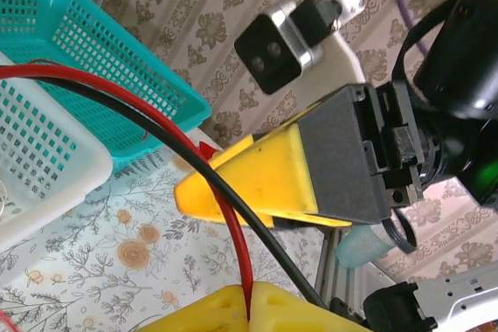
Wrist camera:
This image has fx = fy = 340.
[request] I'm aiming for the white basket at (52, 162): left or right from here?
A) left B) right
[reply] A) left
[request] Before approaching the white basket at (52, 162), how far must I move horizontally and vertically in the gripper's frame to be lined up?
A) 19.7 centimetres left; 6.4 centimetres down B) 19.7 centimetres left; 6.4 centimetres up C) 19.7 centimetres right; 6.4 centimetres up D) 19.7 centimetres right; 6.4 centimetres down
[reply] A) 19.7 centimetres left; 6.4 centimetres down
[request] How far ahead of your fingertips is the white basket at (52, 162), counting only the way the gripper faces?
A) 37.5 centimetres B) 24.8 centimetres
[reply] B) 24.8 centimetres
